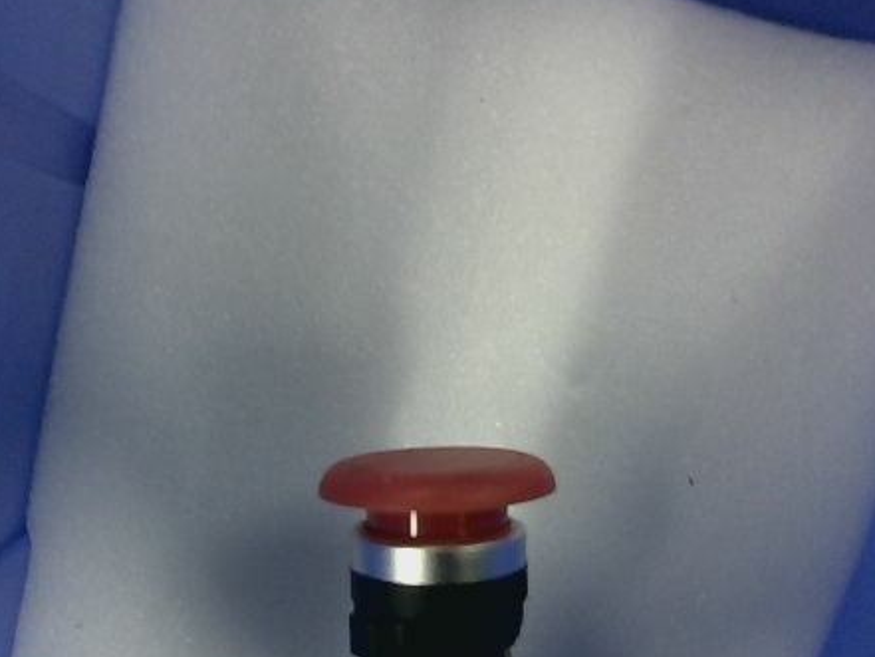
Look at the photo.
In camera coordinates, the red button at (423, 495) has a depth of 152 millimetres.
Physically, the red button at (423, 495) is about 39 millimetres in length.
